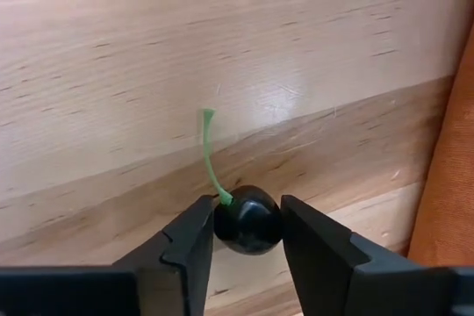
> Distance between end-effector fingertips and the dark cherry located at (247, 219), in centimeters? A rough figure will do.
1
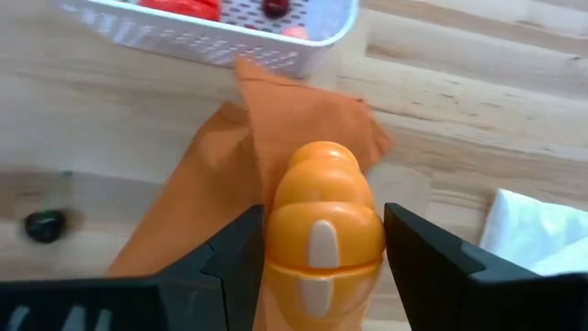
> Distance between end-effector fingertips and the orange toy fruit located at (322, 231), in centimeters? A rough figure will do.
2
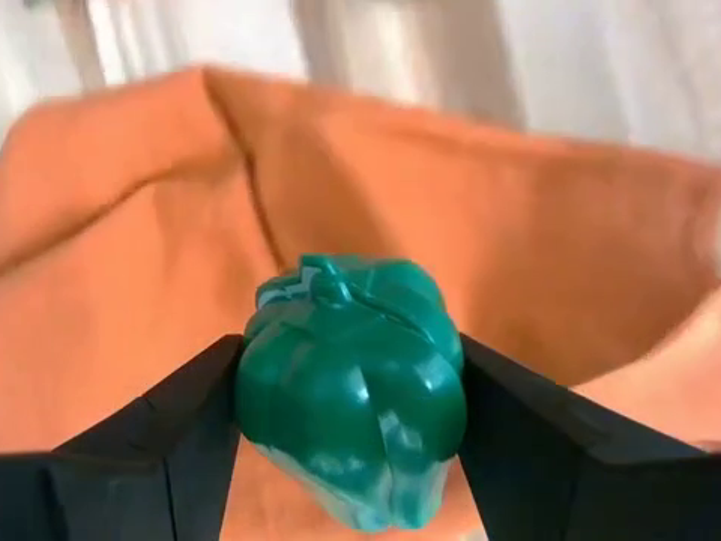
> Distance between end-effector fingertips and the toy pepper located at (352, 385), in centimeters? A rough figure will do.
3
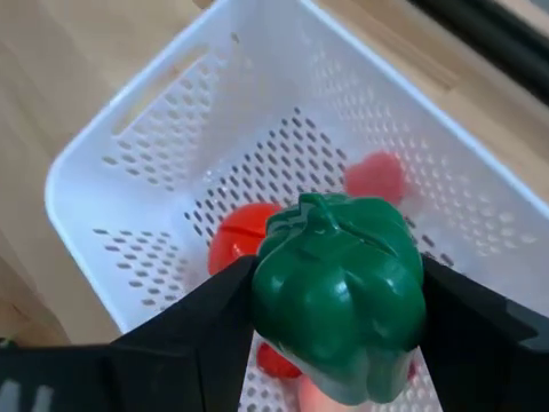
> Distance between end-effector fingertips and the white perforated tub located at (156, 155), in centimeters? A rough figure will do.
14
